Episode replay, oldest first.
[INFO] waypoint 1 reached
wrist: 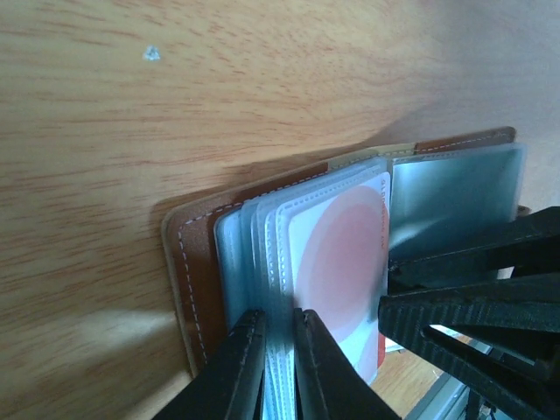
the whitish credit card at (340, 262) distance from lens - 10.6cm
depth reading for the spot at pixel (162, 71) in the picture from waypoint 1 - 7.2cm
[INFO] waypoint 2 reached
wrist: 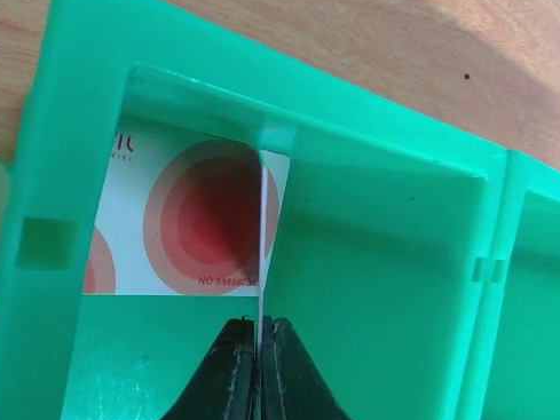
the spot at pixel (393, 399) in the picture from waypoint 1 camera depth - 20.0cm
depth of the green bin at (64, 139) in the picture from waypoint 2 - 5.5cm
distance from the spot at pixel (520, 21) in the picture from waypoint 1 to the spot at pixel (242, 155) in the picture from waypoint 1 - 23.9cm
